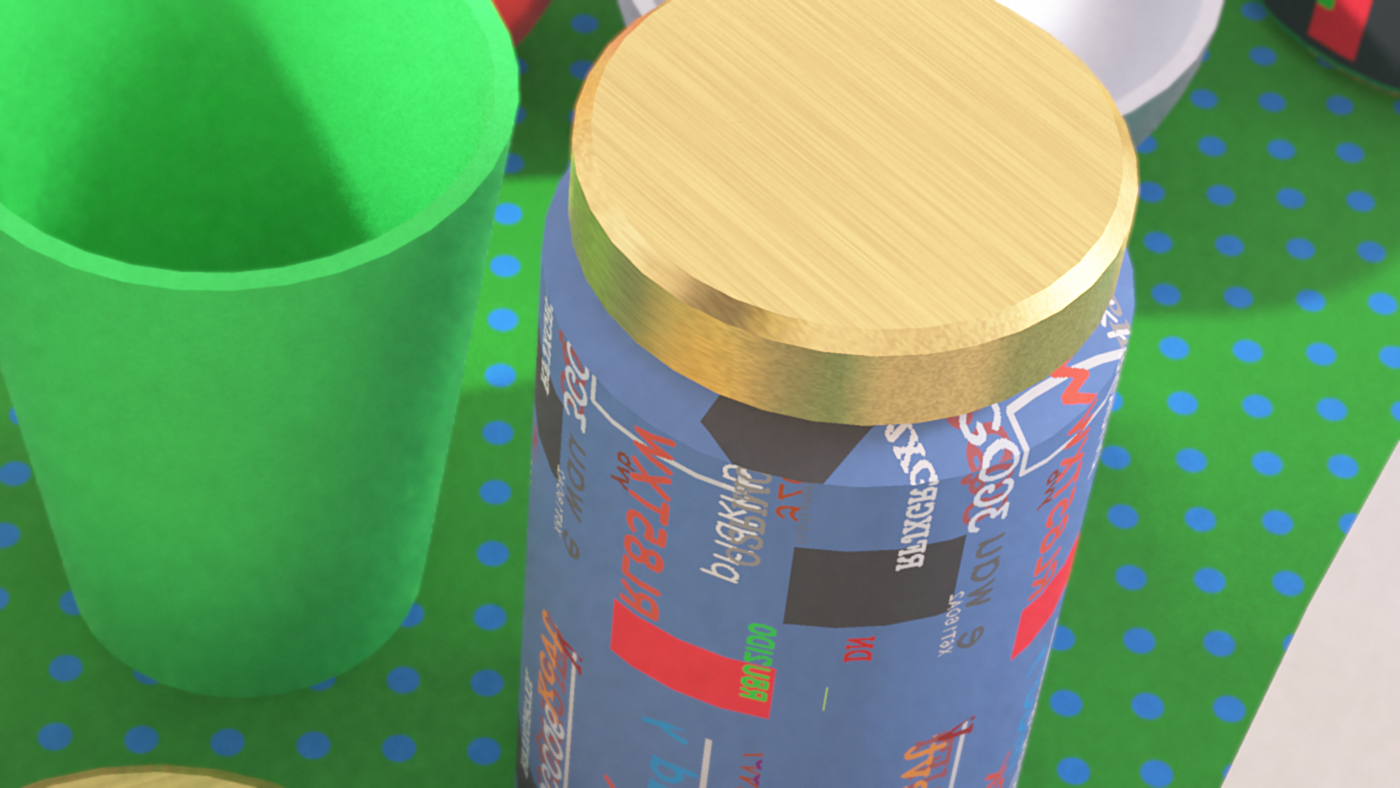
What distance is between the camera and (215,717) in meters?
0.46

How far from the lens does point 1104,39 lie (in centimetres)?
54.7

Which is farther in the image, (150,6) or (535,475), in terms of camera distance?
(150,6)

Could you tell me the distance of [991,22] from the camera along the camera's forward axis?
368 millimetres

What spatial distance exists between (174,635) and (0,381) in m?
0.07

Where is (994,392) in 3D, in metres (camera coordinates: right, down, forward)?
(0.032, 0.000, 0.344)

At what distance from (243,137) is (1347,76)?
215 mm

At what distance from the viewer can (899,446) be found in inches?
13.59

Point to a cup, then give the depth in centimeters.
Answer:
(256,392), 39.7 centimeters

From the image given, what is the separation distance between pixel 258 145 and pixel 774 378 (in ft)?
0.46

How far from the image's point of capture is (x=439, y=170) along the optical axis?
17.23 inches

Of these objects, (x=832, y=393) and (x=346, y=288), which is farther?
(x=346, y=288)

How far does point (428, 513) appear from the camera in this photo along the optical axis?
453 mm

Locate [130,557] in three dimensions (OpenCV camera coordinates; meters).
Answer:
(-0.078, 0.022, 0.432)

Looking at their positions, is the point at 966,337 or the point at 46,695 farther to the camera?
the point at 46,695

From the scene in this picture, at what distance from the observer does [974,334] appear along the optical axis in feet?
1.10

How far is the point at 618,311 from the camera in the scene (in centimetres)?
34.8

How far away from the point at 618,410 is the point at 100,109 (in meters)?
0.12
